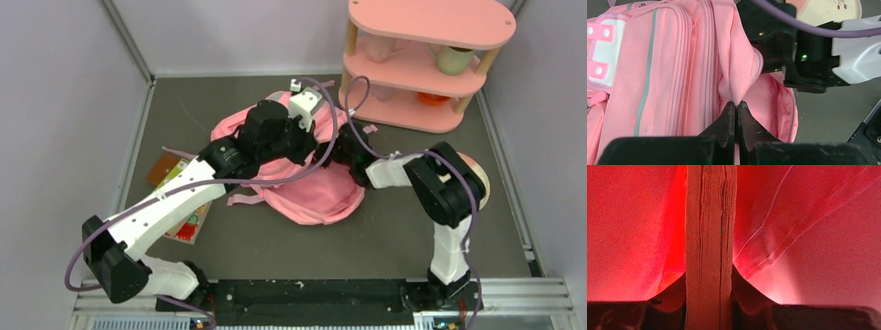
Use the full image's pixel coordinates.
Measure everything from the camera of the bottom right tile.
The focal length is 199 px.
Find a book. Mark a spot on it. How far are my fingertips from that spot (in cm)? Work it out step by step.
Where the fingertips would meet: at (713, 263), depth: about 14.9 cm
Book: at (709, 204), depth: about 7.5 cm
Forward = object depth - fingertip depth = 7.5 - 14.9 = -7.4 cm
Right of the fingertips: about 0.0 cm
Down from the fingertips: about -3.2 cm
Total distance = sqrt(forward^2 + right^2 + down^2) = sqrt((-7.4)^2 + 0.0^2 + (-3.2)^2) = 8.1 cm
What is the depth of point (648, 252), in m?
0.186
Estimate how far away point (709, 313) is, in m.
0.077
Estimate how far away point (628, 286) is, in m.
0.192
